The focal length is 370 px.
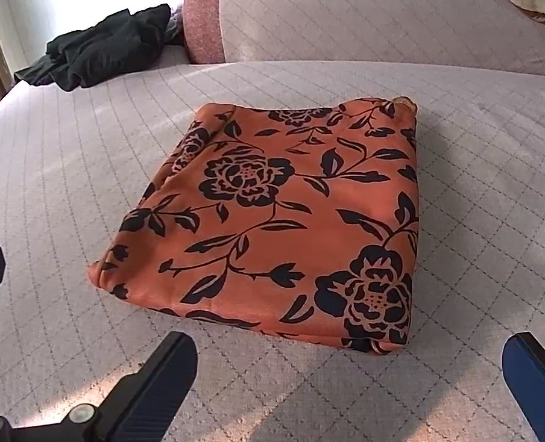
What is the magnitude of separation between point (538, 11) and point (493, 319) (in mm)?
561

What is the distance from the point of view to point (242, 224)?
277mm

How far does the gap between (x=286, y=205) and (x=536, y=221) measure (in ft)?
0.793

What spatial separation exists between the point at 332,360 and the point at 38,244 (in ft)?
1.101

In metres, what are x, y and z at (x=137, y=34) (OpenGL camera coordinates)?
(-0.266, 0.338, -0.596)

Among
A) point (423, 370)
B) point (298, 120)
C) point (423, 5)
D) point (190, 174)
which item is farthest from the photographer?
point (423, 5)

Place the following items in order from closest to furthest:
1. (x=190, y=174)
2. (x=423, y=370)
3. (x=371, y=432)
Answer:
(x=371, y=432)
(x=423, y=370)
(x=190, y=174)

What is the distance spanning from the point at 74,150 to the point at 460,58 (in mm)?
645

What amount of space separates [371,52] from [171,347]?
0.614 metres

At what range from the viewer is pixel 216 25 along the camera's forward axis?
610 millimetres

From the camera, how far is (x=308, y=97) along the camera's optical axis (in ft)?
1.593

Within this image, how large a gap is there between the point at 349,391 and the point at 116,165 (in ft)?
1.217

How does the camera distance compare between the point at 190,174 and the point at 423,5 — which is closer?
the point at 190,174

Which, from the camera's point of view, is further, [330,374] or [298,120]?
[298,120]

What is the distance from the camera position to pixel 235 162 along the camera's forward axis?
1.074 ft

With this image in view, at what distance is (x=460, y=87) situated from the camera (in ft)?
1.580

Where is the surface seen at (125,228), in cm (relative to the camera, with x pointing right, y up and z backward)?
(-11.3, -0.5, -26.9)

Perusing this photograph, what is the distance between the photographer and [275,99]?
491 millimetres

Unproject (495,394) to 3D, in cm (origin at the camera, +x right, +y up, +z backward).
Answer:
(14.5, -12.0, -19.8)

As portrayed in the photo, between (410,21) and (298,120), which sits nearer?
(298,120)

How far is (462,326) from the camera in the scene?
23.9 centimetres

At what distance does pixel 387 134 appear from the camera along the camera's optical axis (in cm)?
33.5

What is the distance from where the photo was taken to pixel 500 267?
0.267m
